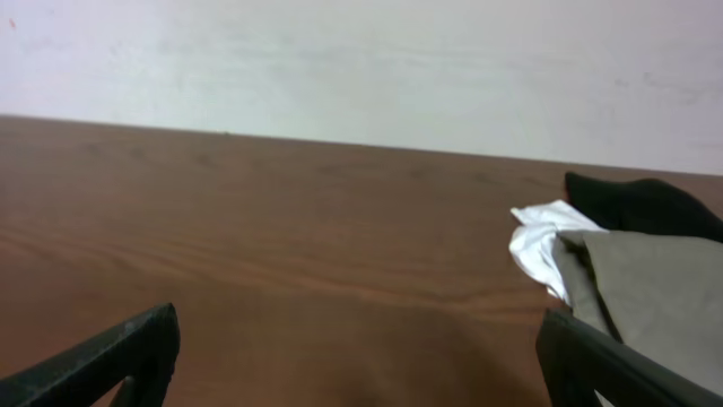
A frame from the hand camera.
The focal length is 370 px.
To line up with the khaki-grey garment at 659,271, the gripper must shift right.
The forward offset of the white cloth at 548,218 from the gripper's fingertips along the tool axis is 311mm.
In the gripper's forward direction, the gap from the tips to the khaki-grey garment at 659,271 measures 166mm.
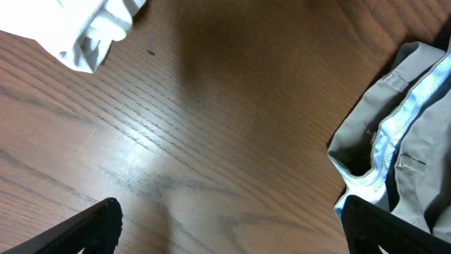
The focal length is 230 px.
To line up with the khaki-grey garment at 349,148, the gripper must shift right.
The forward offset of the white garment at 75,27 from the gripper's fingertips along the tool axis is 74mm.
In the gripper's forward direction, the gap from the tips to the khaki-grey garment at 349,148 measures 128mm.
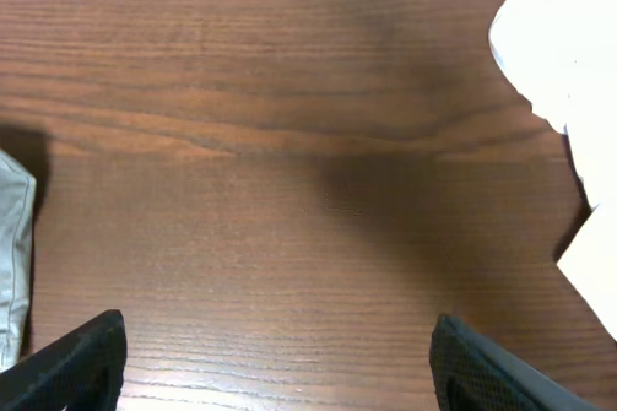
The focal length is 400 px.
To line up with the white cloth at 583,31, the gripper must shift right.
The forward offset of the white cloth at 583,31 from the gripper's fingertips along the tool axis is 221mm.
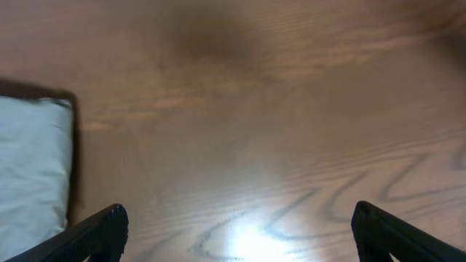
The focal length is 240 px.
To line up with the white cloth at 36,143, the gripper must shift left.
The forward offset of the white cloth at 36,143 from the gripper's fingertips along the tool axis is 191mm.
